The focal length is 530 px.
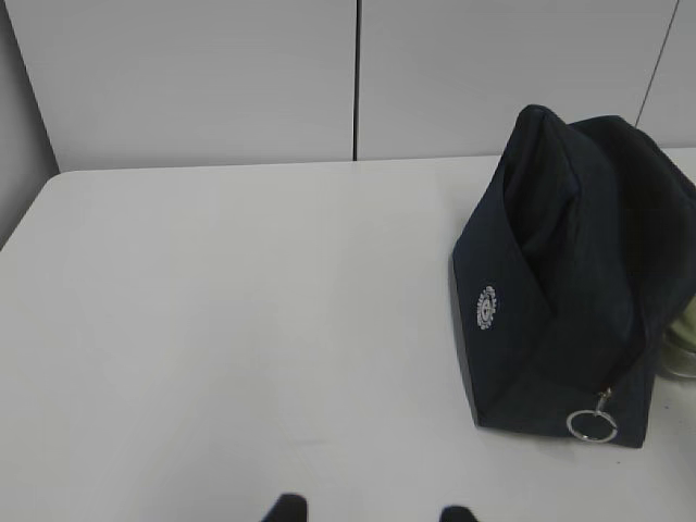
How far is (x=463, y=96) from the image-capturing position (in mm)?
707

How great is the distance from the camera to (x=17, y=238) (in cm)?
58.0

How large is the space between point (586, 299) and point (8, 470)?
1.323 feet

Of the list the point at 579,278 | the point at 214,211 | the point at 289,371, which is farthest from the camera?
the point at 214,211

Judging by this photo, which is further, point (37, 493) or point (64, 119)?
point (64, 119)

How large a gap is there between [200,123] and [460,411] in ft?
1.545

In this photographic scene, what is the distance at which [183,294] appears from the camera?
0.513 metres

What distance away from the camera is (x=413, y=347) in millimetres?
460

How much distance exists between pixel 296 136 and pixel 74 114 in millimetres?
268

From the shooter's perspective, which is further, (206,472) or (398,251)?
(398,251)

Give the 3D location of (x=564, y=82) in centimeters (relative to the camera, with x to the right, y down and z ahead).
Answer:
(28.7, -21.4, 71.4)

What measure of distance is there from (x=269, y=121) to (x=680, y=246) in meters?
0.500

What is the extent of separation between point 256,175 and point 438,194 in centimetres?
22.8

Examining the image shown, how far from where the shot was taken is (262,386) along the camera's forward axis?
16.96 inches

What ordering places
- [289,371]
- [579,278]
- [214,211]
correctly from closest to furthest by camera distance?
[579,278], [289,371], [214,211]

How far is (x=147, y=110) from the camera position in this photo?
25.95 inches

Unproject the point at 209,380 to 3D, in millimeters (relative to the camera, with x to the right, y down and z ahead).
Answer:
(-113, 111, 436)

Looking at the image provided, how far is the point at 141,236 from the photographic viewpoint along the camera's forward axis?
58.0 cm

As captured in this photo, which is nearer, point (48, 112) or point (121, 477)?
point (121, 477)

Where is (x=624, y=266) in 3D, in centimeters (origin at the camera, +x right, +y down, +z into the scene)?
(16.6, 1.4, 32.4)

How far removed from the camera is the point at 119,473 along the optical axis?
376 mm

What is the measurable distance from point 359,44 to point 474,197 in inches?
8.95

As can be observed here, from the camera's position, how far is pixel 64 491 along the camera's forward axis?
36.7 centimetres
